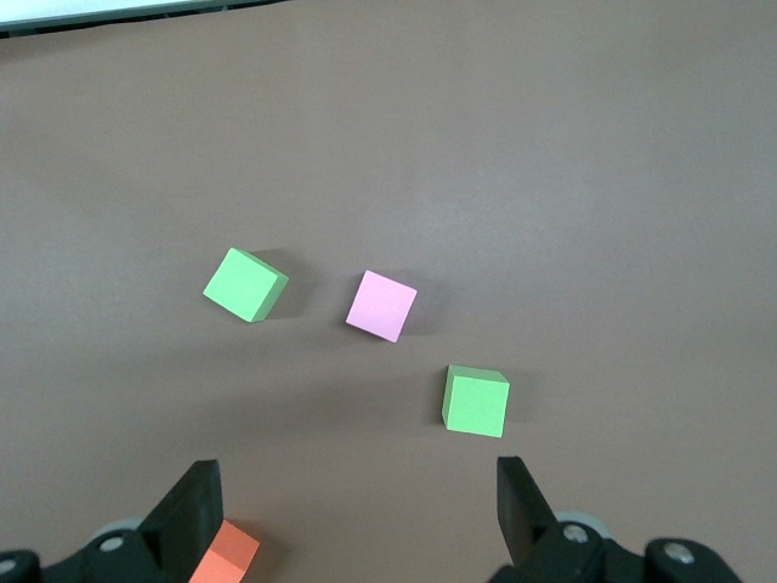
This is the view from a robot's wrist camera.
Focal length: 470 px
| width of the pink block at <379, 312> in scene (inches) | 2 |
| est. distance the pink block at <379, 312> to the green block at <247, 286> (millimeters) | 144 |
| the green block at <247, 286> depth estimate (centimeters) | 50 |
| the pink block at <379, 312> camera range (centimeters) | 50 |
